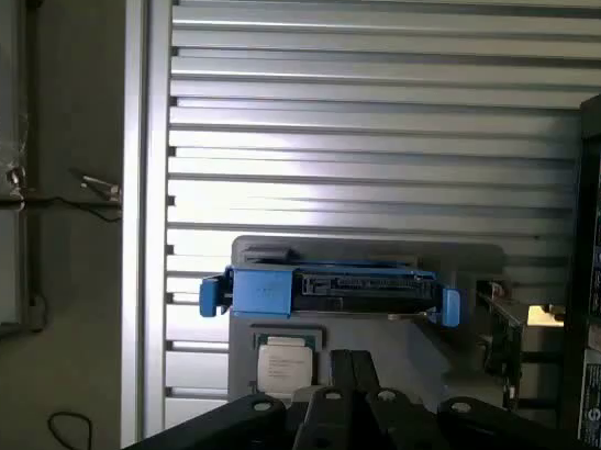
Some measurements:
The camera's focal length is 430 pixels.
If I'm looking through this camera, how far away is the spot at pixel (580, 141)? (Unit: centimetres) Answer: Approximately 32.5 centimetres.
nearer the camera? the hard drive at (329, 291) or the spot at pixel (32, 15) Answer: The hard drive at (329, 291).
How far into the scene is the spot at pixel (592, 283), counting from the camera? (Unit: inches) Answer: Approximately 12.5 inches.
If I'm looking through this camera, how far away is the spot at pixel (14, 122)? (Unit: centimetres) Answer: Approximately 114.9 centimetres.
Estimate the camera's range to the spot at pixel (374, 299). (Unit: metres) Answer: Approximately 0.194 metres.
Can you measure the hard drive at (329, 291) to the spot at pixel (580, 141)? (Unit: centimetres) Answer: Approximately 25.8 centimetres.
